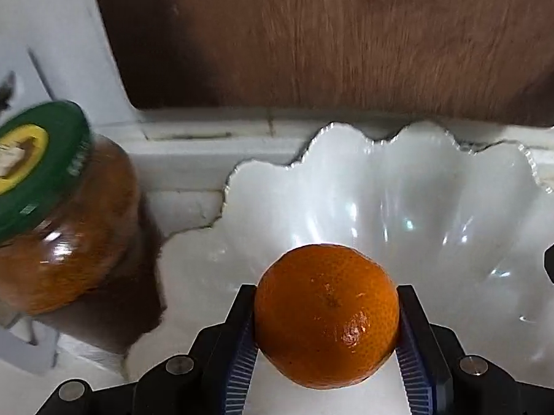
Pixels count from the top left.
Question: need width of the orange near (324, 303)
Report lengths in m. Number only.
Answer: 0.039

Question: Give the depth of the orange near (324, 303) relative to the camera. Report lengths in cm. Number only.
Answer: 9.5

